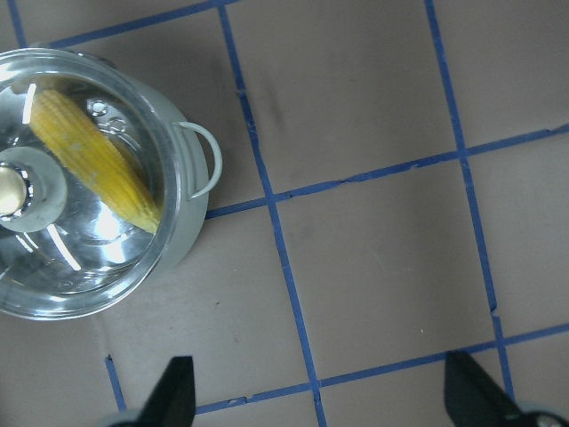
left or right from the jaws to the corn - left
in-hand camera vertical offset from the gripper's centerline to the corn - 9.9 centimetres up
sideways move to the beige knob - 21.7 centimetres to the left
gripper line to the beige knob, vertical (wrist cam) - 6.6 centimetres up
